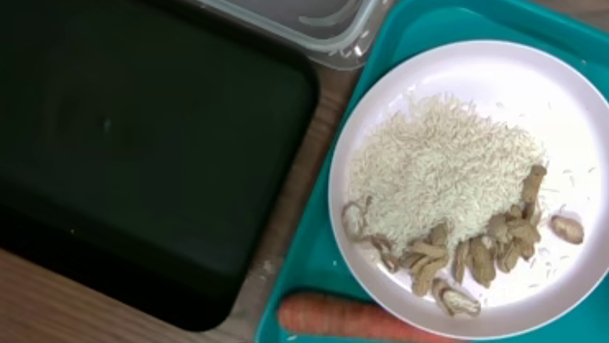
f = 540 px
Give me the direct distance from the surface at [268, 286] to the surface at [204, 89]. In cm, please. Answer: Best guess: 14 centimeters.
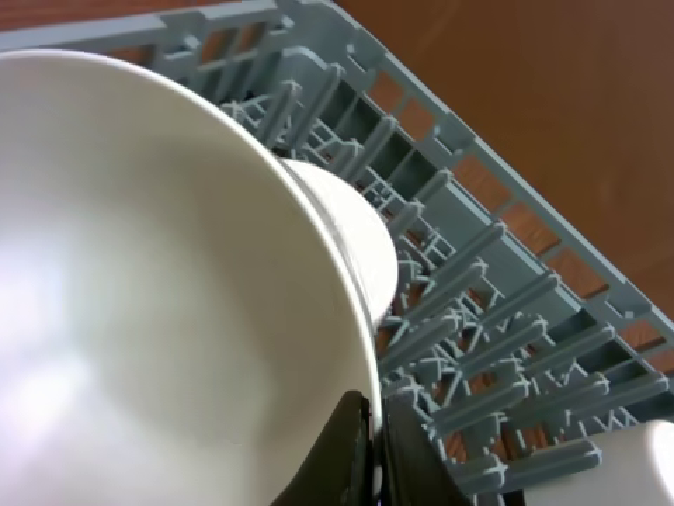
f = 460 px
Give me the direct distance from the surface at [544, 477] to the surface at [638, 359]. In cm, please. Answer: Best guess: 16 centimeters.
